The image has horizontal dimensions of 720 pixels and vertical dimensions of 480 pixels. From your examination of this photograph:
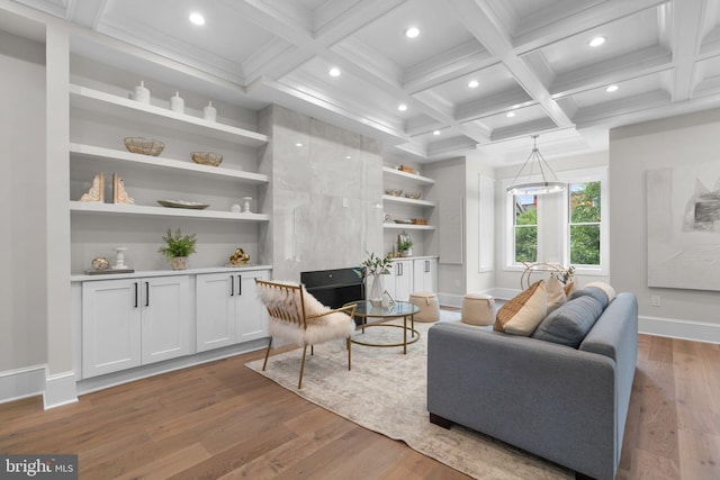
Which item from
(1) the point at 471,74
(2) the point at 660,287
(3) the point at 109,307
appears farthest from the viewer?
(2) the point at 660,287

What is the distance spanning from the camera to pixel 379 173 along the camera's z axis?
5461mm

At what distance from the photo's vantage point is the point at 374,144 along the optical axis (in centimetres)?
536

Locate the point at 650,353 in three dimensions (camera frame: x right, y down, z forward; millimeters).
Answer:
(3199, 1250, 3695)

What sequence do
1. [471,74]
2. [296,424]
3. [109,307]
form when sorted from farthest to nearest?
[471,74], [109,307], [296,424]

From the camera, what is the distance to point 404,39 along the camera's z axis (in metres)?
3.14

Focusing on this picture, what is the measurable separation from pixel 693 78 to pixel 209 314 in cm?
557

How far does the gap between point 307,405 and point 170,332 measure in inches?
62.0

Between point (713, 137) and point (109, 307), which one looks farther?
point (713, 137)

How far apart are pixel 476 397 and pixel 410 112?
161 inches

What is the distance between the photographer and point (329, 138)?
4.64 m

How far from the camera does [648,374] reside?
3096 mm

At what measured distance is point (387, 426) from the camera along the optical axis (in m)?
2.20

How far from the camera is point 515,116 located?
4.93 meters

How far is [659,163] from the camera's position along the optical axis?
14.5 feet

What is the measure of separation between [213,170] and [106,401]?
2.23 meters

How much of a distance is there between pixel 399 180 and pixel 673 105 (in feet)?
12.9

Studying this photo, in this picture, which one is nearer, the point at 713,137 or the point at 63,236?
the point at 63,236

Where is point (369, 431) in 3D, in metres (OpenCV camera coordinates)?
(0.06, 1.24, 2.18)

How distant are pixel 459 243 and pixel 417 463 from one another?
5.08 metres

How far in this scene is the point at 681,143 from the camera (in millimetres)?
4309

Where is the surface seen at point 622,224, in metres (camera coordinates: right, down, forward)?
(3.66, -0.22, 4.68)
